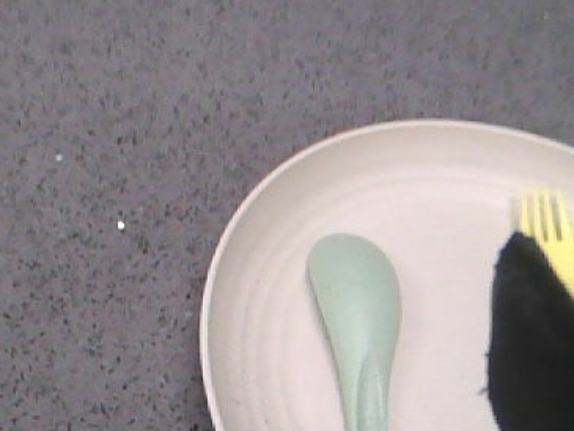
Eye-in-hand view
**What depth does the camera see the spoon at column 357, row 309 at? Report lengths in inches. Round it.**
The depth is 12 inches.

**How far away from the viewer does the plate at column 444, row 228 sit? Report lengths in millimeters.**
Its depth is about 351 millimeters.

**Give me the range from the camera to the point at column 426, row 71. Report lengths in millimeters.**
Looks like 426 millimeters.

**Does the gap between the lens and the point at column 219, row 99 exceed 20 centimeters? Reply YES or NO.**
YES.

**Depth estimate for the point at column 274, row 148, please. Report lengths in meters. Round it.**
Close to 0.37 meters.

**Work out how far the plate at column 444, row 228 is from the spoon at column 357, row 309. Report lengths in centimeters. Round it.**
That's roughly 7 centimeters.

